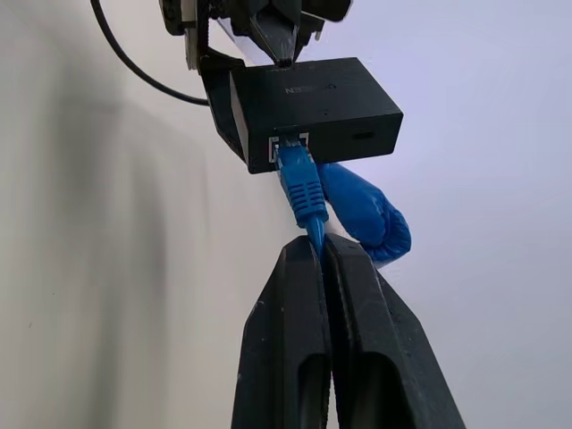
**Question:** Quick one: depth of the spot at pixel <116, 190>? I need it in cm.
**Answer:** ~23.7cm

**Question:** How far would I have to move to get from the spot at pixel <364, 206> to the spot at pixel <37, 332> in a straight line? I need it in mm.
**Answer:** ~436mm

